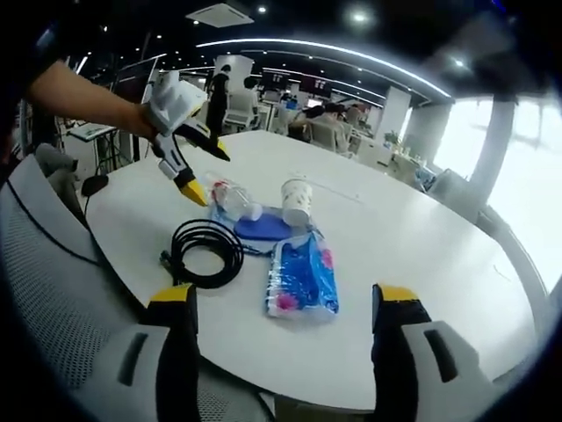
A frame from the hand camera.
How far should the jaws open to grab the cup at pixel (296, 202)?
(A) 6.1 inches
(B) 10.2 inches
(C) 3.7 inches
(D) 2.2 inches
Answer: (D) 2.2 inches
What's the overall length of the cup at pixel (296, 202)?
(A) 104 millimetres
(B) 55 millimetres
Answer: (A) 104 millimetres
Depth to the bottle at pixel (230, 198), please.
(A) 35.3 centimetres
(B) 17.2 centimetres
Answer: (A) 35.3 centimetres
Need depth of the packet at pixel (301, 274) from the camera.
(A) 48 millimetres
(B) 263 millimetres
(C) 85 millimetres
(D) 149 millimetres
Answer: (B) 263 millimetres
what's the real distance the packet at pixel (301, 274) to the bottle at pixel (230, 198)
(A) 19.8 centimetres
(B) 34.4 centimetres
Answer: (A) 19.8 centimetres
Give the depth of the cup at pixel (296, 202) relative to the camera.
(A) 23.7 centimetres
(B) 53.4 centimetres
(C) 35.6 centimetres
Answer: (C) 35.6 centimetres
